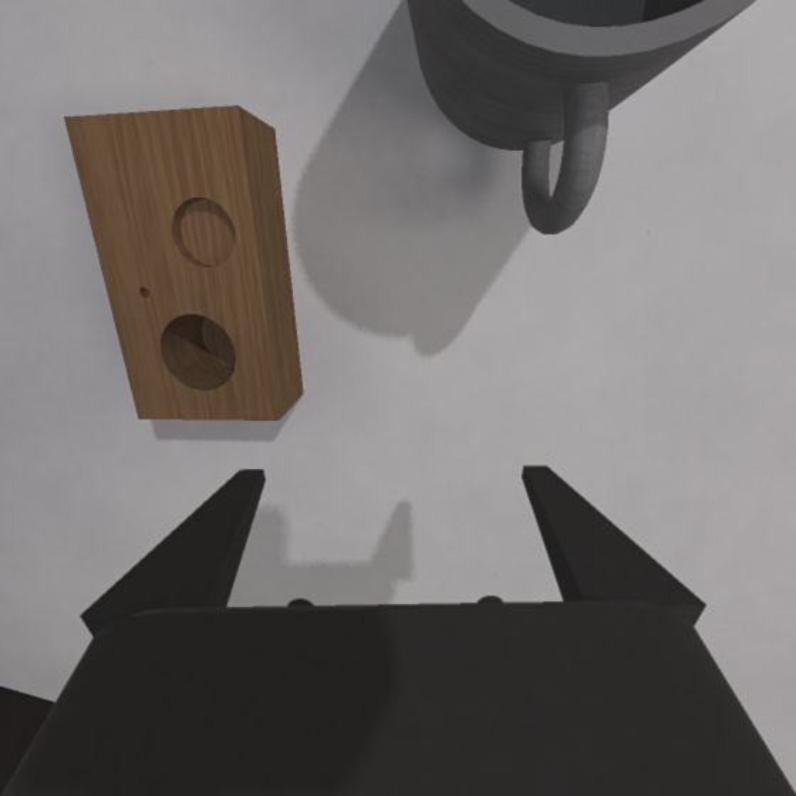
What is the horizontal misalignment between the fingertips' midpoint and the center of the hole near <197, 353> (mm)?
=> 96 millimetres.
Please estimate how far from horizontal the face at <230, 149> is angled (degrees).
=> 0 degrees.
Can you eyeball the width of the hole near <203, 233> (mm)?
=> 27 millimetres.
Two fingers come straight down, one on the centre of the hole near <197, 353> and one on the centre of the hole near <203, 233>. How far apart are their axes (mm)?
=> 51 millimetres.
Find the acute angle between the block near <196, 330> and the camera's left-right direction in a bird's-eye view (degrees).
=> 88 degrees.
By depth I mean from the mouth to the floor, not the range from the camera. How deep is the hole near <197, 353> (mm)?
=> 36 millimetres.
